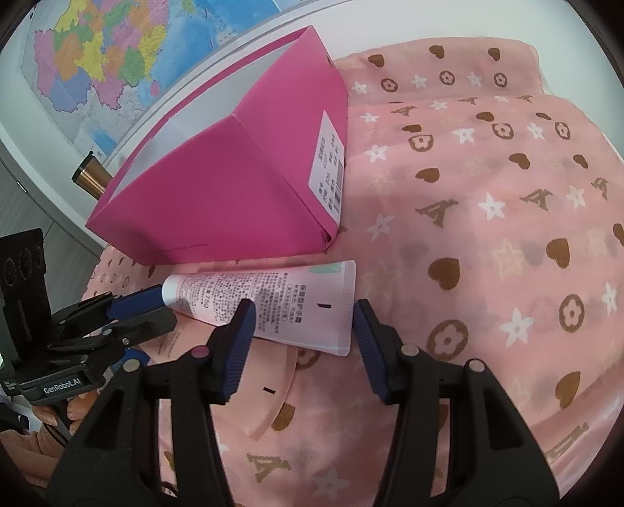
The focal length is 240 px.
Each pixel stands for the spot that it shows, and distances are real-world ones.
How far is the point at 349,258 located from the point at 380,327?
60 mm

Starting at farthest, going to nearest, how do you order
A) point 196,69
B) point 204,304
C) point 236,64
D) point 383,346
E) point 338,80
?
point 196,69 > point 236,64 > point 338,80 > point 204,304 > point 383,346

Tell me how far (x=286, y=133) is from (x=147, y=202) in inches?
4.10

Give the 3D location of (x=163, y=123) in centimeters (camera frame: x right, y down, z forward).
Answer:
(-23.8, -20.9, 32.2)

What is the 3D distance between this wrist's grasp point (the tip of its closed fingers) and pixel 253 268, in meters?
0.07

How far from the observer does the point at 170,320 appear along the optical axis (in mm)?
134

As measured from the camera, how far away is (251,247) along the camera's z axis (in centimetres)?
16.9

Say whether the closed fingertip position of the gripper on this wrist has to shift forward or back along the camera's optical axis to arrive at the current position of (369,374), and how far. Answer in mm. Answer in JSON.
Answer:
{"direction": "back", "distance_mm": 47}

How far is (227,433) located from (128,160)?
0.36m

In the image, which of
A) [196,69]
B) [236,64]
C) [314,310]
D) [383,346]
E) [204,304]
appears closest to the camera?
[383,346]

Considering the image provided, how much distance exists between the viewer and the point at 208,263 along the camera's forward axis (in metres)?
0.21

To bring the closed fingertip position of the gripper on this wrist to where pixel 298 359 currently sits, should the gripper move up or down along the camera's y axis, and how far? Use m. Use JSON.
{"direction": "down", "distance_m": 0.027}

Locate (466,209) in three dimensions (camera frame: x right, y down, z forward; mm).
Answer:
(100, -21, 120)

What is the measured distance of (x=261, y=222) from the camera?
137mm

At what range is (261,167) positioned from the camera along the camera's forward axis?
0.325ft

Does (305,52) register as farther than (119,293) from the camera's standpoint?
No

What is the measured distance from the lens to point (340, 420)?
0.09 metres

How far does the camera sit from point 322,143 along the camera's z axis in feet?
0.49

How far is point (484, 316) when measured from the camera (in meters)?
0.09

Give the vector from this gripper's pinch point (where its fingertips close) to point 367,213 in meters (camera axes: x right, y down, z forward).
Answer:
(0.043, -0.057, 0.026)

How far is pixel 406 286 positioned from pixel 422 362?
0.06m

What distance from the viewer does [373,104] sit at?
0.24 metres

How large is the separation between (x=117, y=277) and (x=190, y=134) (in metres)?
0.28

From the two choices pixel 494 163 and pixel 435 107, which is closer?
pixel 494 163

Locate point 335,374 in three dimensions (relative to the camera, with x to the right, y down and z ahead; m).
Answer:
(0.017, 0.066, 0.109)

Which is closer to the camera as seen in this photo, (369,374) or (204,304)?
(369,374)

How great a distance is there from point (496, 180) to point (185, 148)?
0.18 m
